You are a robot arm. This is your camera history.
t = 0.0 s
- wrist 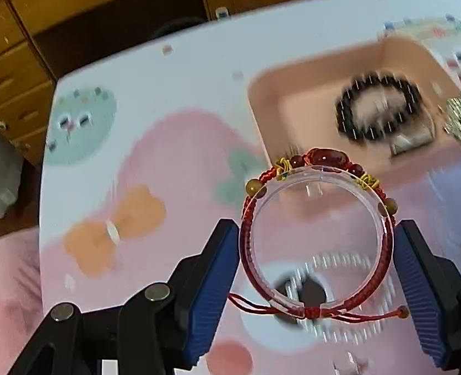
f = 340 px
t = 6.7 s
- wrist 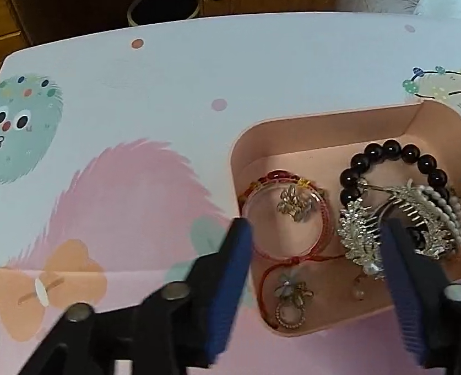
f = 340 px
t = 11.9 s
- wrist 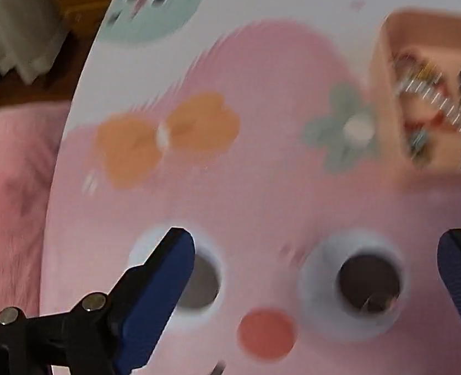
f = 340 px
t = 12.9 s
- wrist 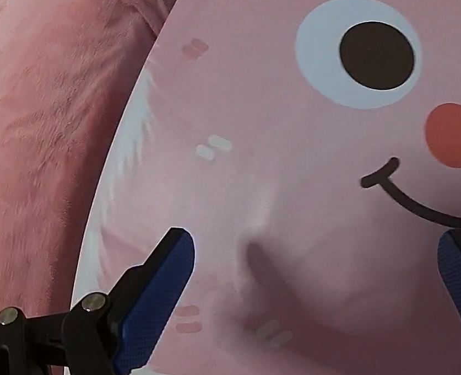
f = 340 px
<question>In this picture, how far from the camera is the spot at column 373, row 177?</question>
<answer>~146 millimeters</answer>
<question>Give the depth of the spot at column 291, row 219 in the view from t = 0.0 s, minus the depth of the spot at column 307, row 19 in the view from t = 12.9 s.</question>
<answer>103 millimeters</answer>
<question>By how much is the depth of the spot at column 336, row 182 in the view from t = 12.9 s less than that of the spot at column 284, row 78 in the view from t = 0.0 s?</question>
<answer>146 millimeters</answer>
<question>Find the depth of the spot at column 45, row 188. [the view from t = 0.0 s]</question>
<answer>~341 millimeters</answer>
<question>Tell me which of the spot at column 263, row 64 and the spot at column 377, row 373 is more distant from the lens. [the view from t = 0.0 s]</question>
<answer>the spot at column 263, row 64</answer>
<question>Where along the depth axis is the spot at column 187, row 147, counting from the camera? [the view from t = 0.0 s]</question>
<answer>~322 millimeters</answer>
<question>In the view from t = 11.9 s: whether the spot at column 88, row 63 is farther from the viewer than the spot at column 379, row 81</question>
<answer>yes</answer>
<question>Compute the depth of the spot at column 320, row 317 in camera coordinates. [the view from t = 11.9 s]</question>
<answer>~190 millimeters</answer>
